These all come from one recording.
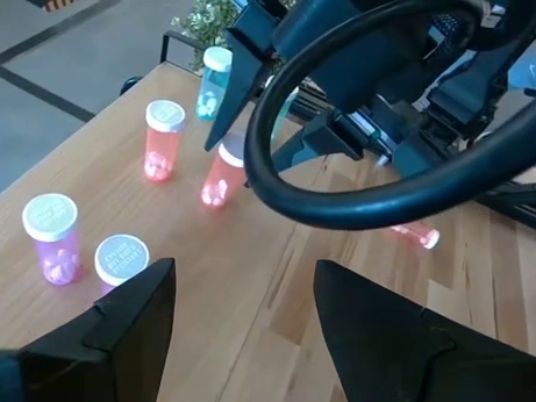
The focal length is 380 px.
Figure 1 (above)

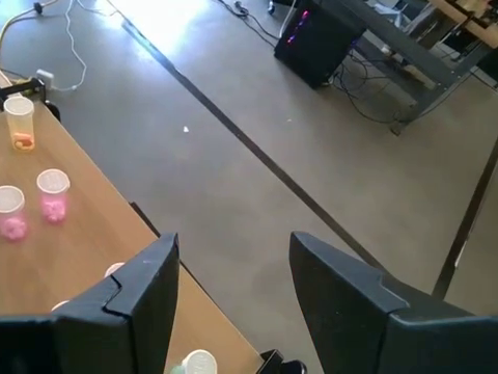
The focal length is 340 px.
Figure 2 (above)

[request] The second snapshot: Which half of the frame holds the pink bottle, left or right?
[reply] Left
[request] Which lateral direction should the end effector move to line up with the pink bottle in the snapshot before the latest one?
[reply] Left
